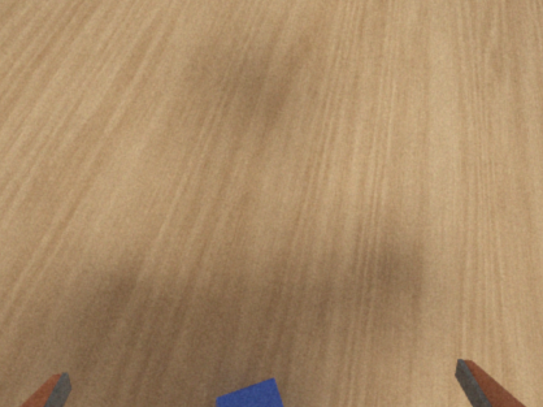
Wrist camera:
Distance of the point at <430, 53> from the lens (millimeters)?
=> approx. 266 millimeters
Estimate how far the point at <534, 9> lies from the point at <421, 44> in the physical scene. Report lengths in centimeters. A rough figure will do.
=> approx. 11 centimeters
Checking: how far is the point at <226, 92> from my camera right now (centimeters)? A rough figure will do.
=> approx. 23 centimeters
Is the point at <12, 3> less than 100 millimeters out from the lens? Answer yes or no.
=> no
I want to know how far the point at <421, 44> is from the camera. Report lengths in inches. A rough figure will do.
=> approx. 11 inches
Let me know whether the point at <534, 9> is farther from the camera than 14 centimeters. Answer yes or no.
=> yes
